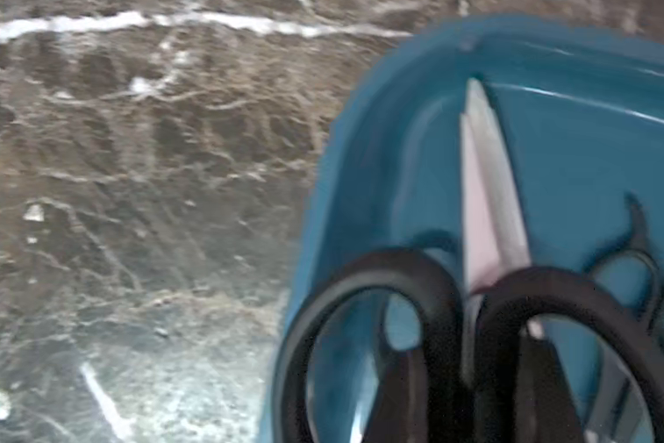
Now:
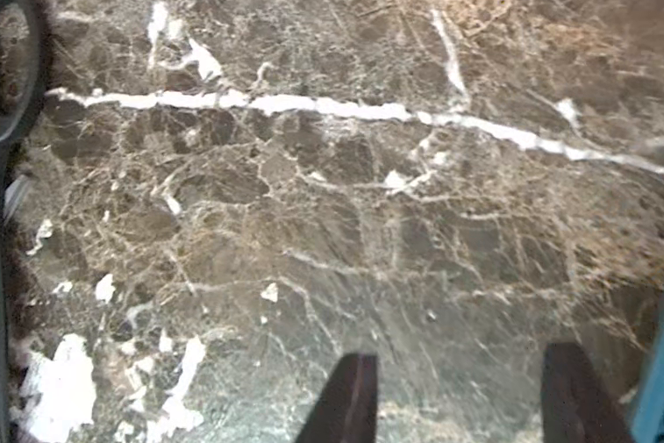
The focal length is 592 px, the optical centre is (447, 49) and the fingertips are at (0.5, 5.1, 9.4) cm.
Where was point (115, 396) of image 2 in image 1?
out of view
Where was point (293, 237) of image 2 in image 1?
[48, 157]
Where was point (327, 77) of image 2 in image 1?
out of view
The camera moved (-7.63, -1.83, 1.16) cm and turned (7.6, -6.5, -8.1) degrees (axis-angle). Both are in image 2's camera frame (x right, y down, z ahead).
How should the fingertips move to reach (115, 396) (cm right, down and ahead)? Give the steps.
Match in image 1: out of view, so can't triangulate
Depth by eye ≈ 23.3 cm
Right of the camera ≈ -13.1 cm
Down from the camera ≈ 12.8 cm
From the fingertips = (right, down, depth) − fingertips = (-13.1, 12.8, 23.3) − (0.5, 5.1, 9.4) = (-13.6, 7.7, 13.9) cm
Between the fingers? no
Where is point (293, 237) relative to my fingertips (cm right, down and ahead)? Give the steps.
Match in image 1: (48, 157)
Lens distortion: small
Without the rotation = (48, 157) rotated by (-7.6, 6.5, 8.1) degrees = (114, 179)
Disparity in x = 114 − 293 = -179 px
Pixels from centre = 114 − 447 = -333 px
Depth = (focal length × move right − pixels from centre × move ahead) / disparity = (592 × (-7.63) − (-333) × 1.16) / (-179) = (-4516.96 − (-386.28)) / (-179) = -4130.68 / (-179) = 23.1 cm
Right of the camera ≈ -6.0 cm
Down from the camera ≈ 6.8 cm
From the fingertips = (right, down, depth) − fingertips = (-6.0, 6.8, 23.1) − (0.5, 5.1, 9.4) = (-6.5, 1.7, 13.7) cm
Between the fingers? no
